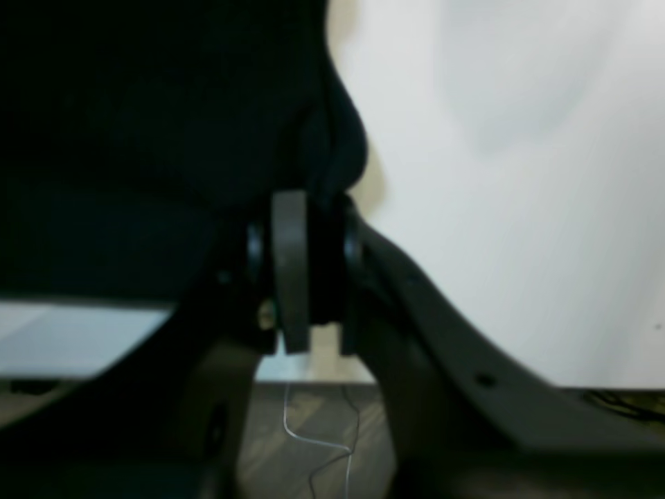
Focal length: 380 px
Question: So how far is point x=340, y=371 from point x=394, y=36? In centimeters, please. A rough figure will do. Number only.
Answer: 11

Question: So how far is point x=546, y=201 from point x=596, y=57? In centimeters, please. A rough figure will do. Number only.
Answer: 5

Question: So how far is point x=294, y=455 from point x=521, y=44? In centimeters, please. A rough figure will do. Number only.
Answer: 110

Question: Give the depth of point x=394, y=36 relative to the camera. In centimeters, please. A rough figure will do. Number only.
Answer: 11

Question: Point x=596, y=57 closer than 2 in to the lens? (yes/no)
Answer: no

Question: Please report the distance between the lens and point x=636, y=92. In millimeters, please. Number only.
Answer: 143

